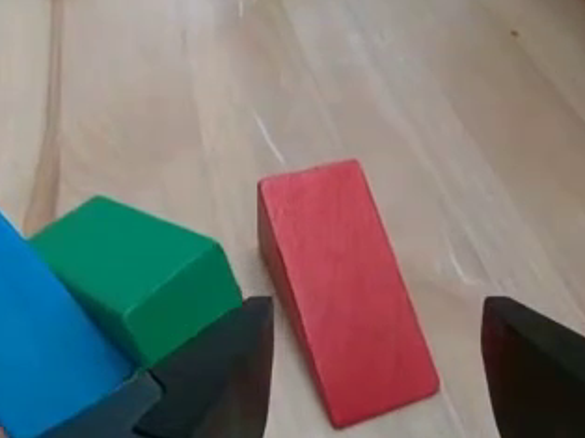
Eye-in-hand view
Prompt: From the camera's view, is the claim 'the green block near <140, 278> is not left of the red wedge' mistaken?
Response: yes

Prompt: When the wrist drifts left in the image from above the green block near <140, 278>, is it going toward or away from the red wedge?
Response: away from

